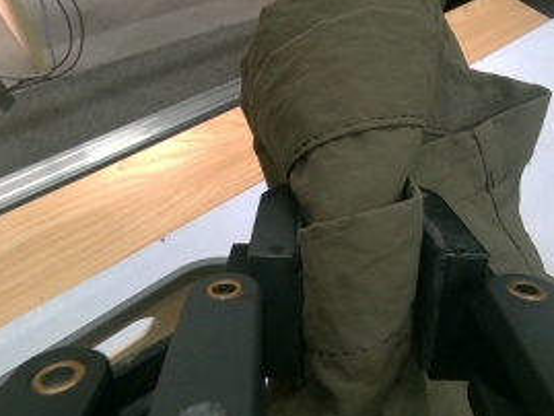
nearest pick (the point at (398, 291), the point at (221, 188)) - The point at (398, 291).
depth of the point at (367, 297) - 3.1 inches.
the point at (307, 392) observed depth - 3.3 inches.
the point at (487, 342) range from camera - 2.7 inches.
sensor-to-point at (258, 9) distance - 70.2 inches.
